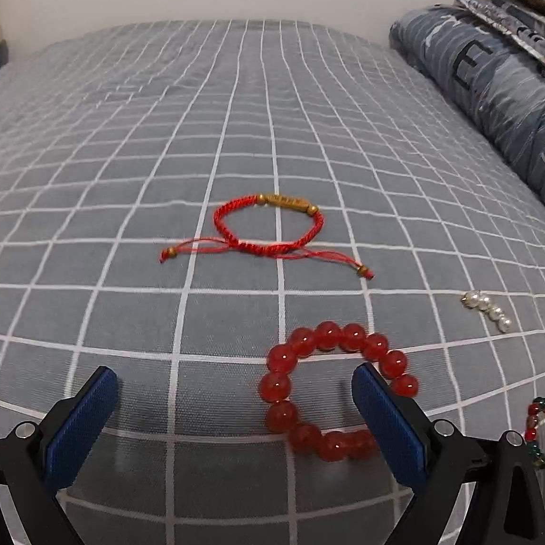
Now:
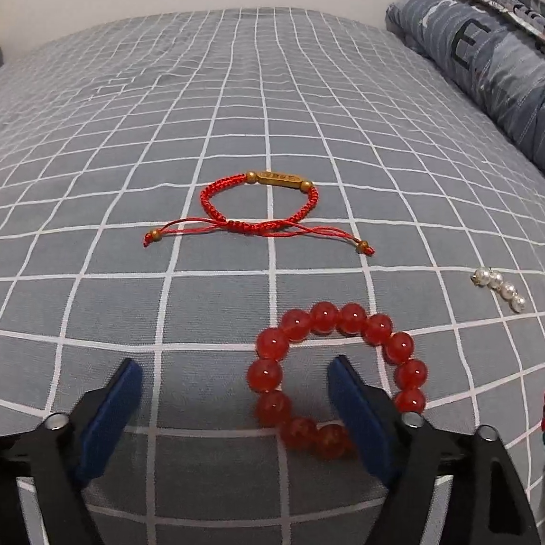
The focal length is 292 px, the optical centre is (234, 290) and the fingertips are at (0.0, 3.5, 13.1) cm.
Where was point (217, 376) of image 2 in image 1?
[231, 386]
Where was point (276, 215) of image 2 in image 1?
[284, 237]
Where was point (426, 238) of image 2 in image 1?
[421, 263]
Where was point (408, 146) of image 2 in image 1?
[407, 170]
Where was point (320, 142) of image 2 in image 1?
[325, 164]
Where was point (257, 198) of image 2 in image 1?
[266, 220]
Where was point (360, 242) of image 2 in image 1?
[361, 266]
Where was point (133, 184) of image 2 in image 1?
[146, 199]
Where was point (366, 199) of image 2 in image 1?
[367, 224]
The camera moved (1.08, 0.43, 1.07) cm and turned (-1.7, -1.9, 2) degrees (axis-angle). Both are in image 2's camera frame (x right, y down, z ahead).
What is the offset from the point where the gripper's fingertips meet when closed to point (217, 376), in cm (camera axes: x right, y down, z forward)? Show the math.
Match in image 1: (231, 386)
Lens distortion: small
With the camera's turn undone = (231, 386) rotated by (1.7, 1.9, -2) degrees = (244, 376)
Parallax in x = 244 − 217 = 27 px
Pixels from centre = 244 − 234 = 10 px
Depth = (focal length × move right − pixels from centre × move ahead) / parallax = (292 × 1.08 − 10 × 1.07) / 27 = (315.36 − 10.7) / 27 = 304.66 / 27 = 11.3 cm
Right of the camera ≈ -0.7 cm
Down from the camera ≈ 3.5 cm
From the fingertips = (right, down, depth) − fingertips = (-0.7, 3.5, 11.3) − (0.0, 3.5, 13.1) = (-0.7, 0.0, -1.8) cm
Between the fingers? yes
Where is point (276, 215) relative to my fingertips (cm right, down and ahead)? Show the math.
Match in image 1: (284, 237)
Lens distortion: small
With the camera's turn undone = (284, 237) rotated by (1.7, 1.9, -2) degrees = (292, 226)
Parallax in x = 292 − 276 = 16 px
Pixels from centre = 292 − 234 = 58 px
Depth = (focal length × move right − pixels from centre × move ahead) / parallax = (292 × 1.08 − 58 × 1.07) / 16 = (315.36 − 62.06) / 16 = 253.3 / 16 = 15.8 cm
Right of the camera = (x − centre x) × depth / focal length = (276 − 234) × 15.8 / 292 = 2.3 cm
Down from the camera = (y − centre y) × depth / focal length = (215 − 290) × 15.8 / 292 = -4.1 cm
From the fingertips = (right, down, depth) − fingertips = (2.3, -4.1, 15.8) − (0.0, 3.5, 13.1) = (2.3, -7.6, 2.7) cm
Between the fingers? no
